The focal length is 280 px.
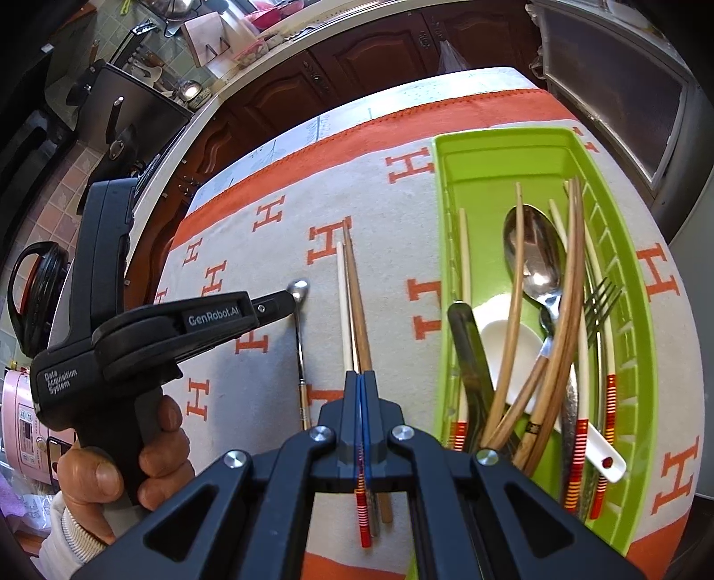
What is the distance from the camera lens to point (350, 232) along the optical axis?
235mm

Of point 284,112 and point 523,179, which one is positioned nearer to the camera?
point 523,179

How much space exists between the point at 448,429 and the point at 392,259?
0.430 feet

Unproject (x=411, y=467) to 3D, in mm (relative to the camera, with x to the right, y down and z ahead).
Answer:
(15, 46, 67)

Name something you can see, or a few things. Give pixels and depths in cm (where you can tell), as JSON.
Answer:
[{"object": "big metal spoon", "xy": [533, 254], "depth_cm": 13.4}, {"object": "fork", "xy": [600, 299]}, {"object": "green plastic tray", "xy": [634, 312]}, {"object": "white ceramic spoon", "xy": [526, 355], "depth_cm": 12.7}]

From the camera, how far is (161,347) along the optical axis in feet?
0.267

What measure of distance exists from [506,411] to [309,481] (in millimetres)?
110

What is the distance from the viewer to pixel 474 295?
6.58 inches

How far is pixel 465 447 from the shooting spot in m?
0.128

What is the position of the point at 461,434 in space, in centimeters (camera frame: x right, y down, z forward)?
(5.7, 7.0, 13.1)

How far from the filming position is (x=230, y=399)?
230 mm

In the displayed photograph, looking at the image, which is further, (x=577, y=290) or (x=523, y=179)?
(x=523, y=179)

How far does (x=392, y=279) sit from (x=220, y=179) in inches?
18.00

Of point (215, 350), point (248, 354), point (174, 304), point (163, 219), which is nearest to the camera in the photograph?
point (174, 304)

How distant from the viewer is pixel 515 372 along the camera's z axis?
0.416 feet

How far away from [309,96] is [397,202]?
80.0 cm

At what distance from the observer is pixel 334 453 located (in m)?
0.076

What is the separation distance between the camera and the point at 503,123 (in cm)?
20.7
